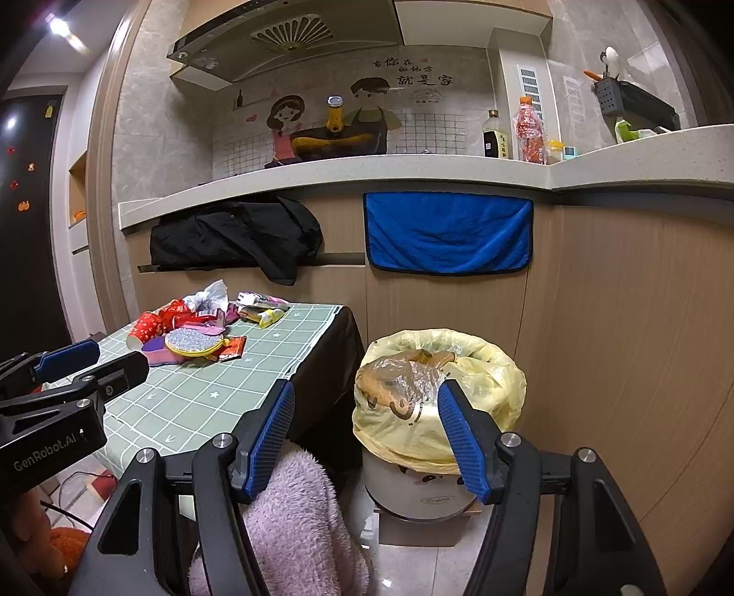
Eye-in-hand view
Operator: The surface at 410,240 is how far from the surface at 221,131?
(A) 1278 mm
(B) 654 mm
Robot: A
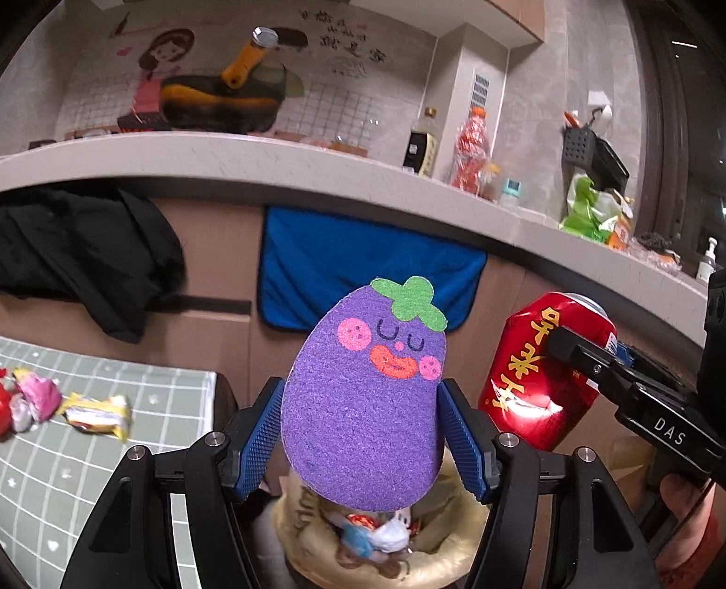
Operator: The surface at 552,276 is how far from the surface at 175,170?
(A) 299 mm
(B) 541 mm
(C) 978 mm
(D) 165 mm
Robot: B
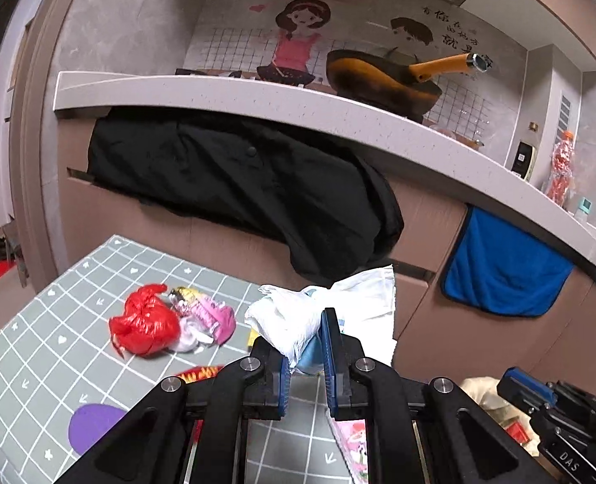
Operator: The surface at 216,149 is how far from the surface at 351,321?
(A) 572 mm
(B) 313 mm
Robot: B
